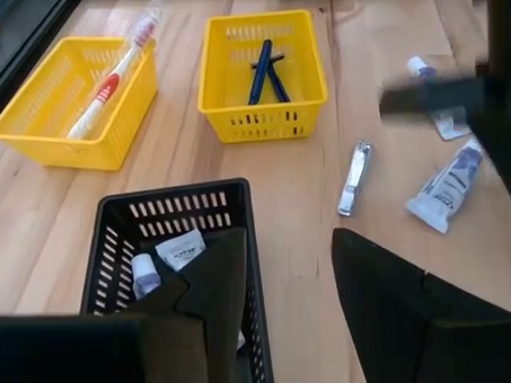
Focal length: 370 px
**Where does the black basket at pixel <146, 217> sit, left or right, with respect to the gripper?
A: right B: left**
B: left

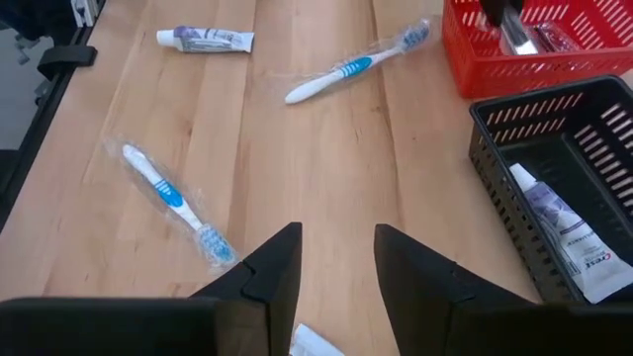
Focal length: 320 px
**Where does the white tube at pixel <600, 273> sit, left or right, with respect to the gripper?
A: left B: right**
B: right

